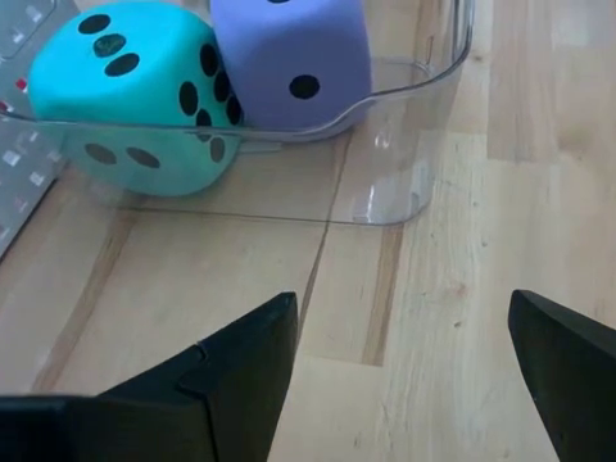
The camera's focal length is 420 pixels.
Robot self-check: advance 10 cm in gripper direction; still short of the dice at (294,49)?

Yes

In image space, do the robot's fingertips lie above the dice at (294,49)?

No

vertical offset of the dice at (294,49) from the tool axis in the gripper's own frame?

Up by 0.07 m

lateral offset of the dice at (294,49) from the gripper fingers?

Left by 0.05 m

